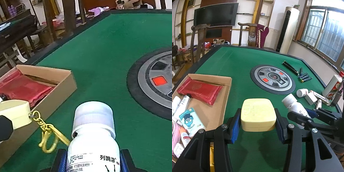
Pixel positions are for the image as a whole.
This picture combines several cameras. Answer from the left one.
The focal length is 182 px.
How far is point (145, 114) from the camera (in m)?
0.245
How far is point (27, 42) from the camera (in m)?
2.762
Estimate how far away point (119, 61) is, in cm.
37.5
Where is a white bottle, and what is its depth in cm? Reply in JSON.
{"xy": [93, 169], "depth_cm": 9.4}
